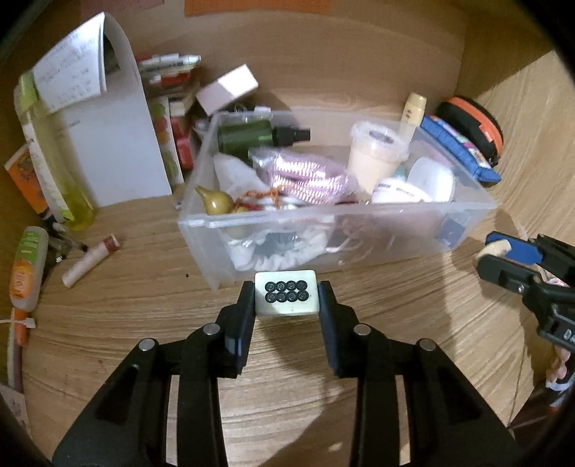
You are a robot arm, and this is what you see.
Q1. How much further away from here is the surface at (148, 257) than the surface at (176, 370)? In metres, please.
A1. ~0.112 m

Q2. Using depth, how far is the surface at (176, 370) from the surface at (357, 306)? In metres, please.
A2. ~0.132 m

Q3. Depth reading at the surface at (199, 67)? In metres, please.
A3. ~0.229 m

Q4. camera to the surface at (230, 371) distance pls
In metres, please.
A4. ~0.065 m

Q5. How much distance separates the camera from the surface at (357, 306)? In metres, please.
A5. ~0.155 m

Q6. How much distance separates the camera from the surface at (148, 221)? In metres, please.
A6. ~0.202 m

Q7. Camera-to-surface at (172, 157) range? In metres, please.
A7. ~0.219 m

Q8. Between the surface at (199, 67) and the surface at (230, 371), what's the distance? In metres, please.
A8. ~0.342 m

